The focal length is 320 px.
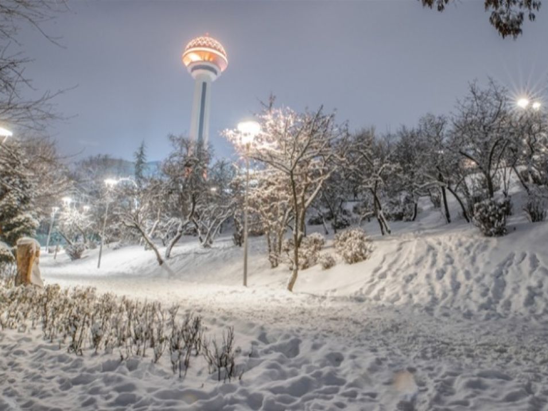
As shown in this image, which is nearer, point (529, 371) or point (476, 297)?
point (529, 371)

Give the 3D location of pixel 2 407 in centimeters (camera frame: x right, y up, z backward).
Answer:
(-264, -197, -328)

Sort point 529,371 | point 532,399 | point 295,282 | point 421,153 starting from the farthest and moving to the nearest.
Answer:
point 421,153, point 295,282, point 529,371, point 532,399

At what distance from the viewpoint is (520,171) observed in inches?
721

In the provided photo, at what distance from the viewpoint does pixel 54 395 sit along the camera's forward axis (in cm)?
354

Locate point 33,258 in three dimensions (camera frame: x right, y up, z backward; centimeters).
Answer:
(-812, -180, -1138)

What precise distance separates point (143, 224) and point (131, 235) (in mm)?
11456

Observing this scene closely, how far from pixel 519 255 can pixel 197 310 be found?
30.1 ft

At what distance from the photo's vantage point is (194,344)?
5146mm

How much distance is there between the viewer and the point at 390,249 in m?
12.3

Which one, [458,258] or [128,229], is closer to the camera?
[458,258]

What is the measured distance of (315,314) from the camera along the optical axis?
7.43m

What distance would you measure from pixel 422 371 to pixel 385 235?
12331 millimetres

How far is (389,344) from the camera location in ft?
16.9

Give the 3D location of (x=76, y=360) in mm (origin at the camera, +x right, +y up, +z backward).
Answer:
(-2649, -2085, -4484)

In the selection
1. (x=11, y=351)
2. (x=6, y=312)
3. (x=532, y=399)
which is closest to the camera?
(x=532, y=399)

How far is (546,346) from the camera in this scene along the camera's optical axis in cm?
498

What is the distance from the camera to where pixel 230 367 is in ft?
13.6

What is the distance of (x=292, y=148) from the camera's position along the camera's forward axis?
1082cm

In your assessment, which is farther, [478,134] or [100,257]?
[100,257]

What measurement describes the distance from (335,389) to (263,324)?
9.09 ft

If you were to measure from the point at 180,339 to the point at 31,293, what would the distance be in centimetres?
640

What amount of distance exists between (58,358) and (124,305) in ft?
12.0
